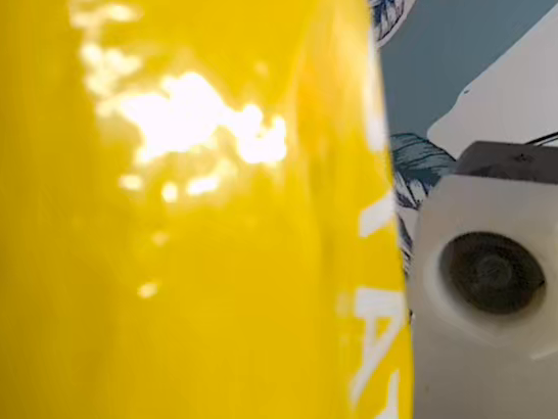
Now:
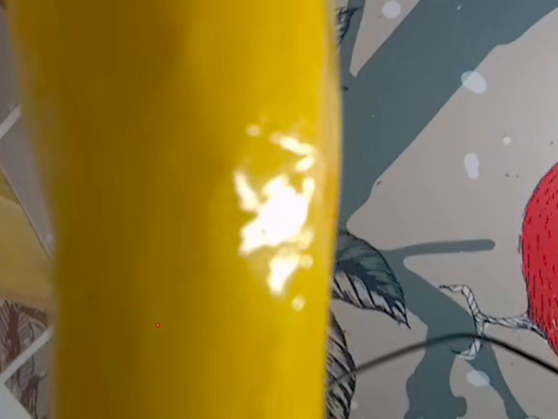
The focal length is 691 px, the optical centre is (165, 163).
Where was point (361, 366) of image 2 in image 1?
hidden
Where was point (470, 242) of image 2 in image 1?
hidden
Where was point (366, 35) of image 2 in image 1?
out of view
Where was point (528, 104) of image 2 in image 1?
out of view
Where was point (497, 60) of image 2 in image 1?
out of view
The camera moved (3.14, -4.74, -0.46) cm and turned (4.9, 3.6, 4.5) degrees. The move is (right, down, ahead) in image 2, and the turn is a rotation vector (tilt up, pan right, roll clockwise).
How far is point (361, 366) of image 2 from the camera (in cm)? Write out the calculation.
Same point in image 1: hidden, so can't triangulate
Estimated depth ≈ 71.3 cm
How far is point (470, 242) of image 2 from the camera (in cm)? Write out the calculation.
Same point in image 1: hidden, so can't triangulate
Estimated depth ≈ 68.3 cm
